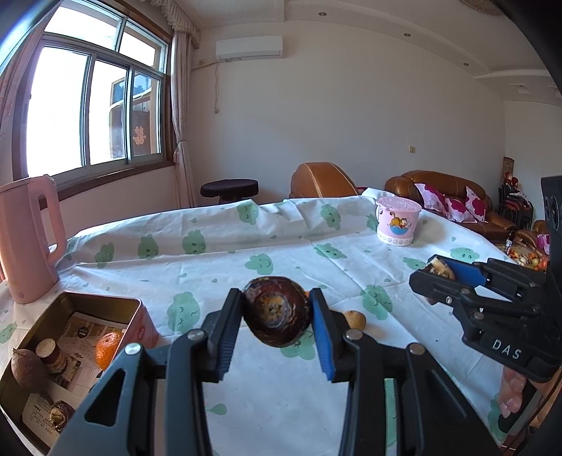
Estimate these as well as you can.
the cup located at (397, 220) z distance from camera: 373 millimeters
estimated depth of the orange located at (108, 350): 125 millimeters
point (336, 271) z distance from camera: 312 millimeters
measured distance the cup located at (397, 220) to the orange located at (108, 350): 479 millimeters
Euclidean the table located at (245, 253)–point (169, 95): 2331 millimeters
